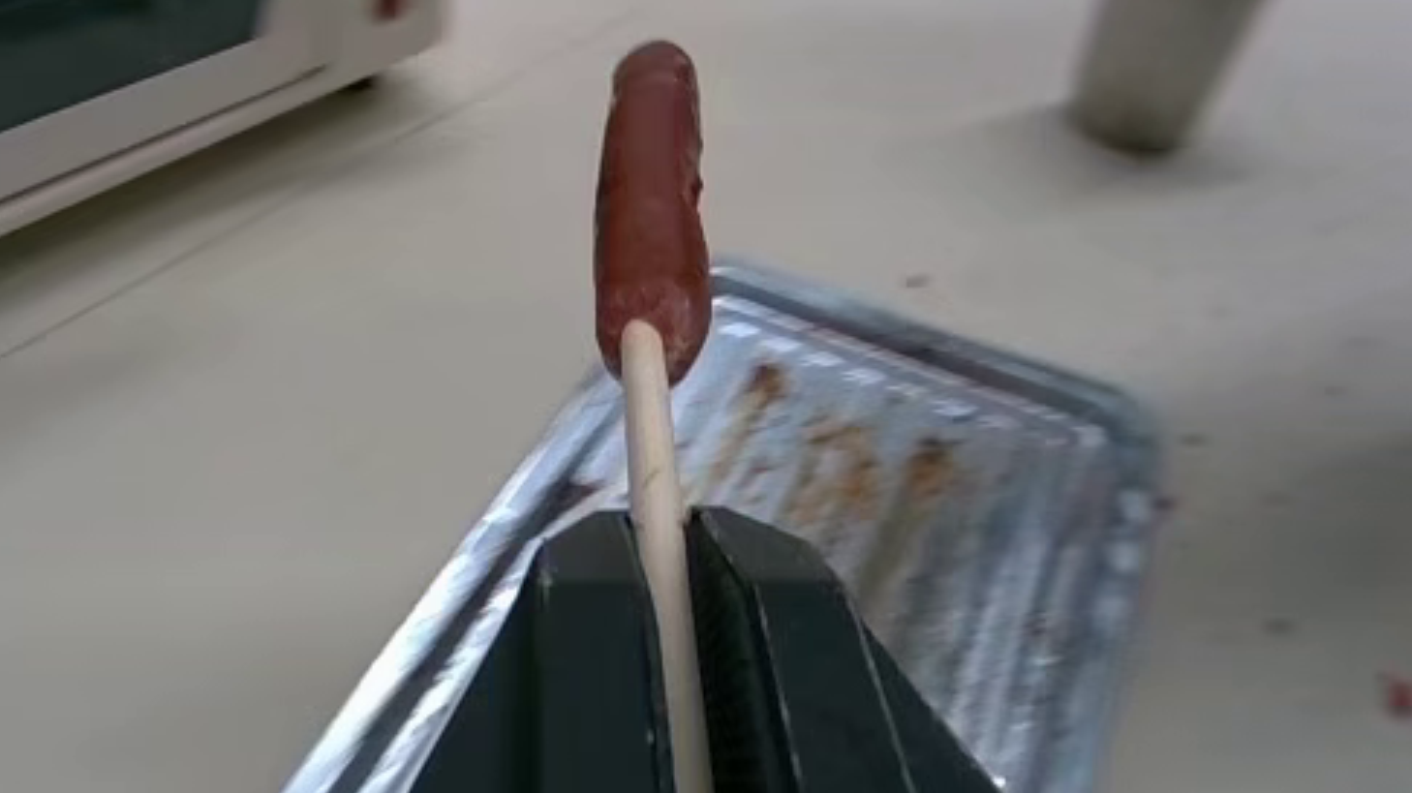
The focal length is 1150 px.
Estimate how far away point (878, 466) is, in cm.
29.0
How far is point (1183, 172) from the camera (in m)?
0.410
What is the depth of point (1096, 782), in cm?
22.6
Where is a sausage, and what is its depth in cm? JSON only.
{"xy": [649, 233], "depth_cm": 13.1}
